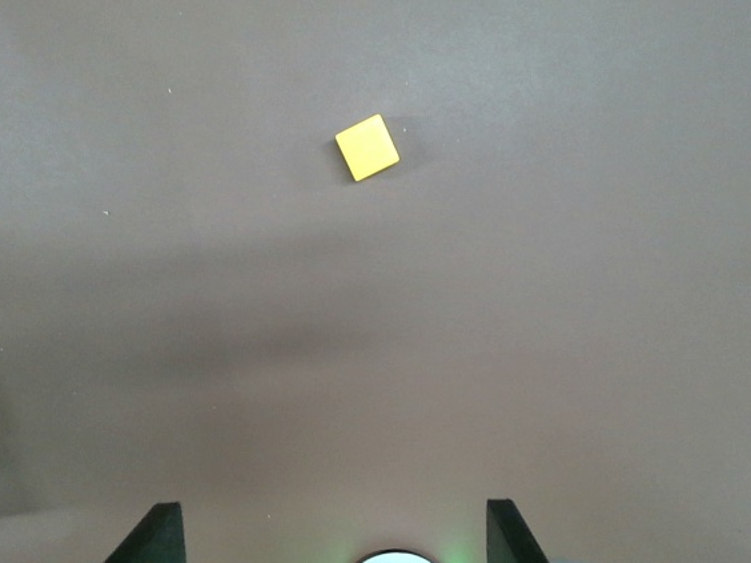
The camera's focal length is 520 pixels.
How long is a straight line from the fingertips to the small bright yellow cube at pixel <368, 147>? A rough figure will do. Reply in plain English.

The separation between the fingertips and the small bright yellow cube at pixel <368, 147> measures 17 in.

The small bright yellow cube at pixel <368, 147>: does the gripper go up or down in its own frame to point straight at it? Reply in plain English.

To aim directly at the small bright yellow cube at pixel <368, 147>, the end effector must shift, in its own frame, up.

